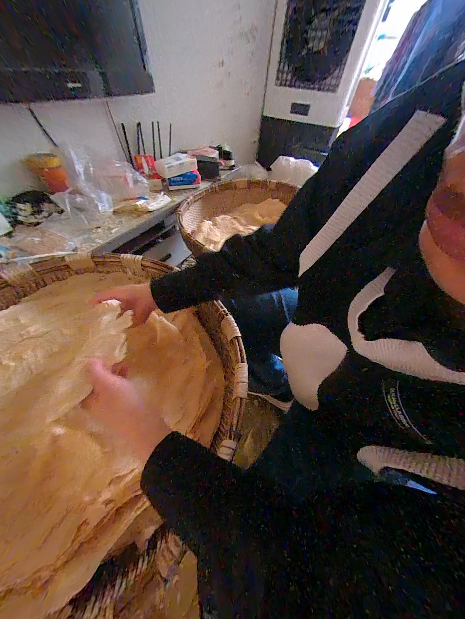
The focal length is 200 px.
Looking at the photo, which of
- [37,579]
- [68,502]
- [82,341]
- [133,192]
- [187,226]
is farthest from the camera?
[187,226]

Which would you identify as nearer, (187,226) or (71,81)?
(71,81)

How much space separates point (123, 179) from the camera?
2.415 ft

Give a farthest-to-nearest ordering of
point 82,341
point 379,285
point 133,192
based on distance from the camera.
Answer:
1. point 133,192
2. point 82,341
3. point 379,285

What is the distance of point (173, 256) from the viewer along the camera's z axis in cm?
100.1

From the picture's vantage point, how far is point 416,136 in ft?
0.517

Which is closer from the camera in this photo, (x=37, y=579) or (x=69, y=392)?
(x=37, y=579)

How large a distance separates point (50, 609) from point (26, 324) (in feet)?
1.610

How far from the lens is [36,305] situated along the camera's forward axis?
0.508 meters

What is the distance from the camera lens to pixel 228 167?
3.552 ft

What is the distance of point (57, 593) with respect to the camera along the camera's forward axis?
240mm

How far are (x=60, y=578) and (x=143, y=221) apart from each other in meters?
0.886

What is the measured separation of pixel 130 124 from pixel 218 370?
3.320ft

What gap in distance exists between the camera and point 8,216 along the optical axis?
23.45 inches

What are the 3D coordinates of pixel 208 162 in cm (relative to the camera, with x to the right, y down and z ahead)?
(-12.0, -72.3, 97.3)

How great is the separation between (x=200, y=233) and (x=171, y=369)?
0.622m

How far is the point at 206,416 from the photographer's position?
402mm

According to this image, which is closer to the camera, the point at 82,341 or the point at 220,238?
the point at 82,341

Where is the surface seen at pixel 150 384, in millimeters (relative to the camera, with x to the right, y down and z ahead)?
(-183, 169, 442)

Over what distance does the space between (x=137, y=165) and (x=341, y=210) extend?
0.961 metres

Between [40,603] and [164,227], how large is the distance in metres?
0.941

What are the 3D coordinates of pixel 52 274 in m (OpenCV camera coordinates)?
(-0.478, -0.093, 0.526)

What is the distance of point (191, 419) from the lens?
0.398 m
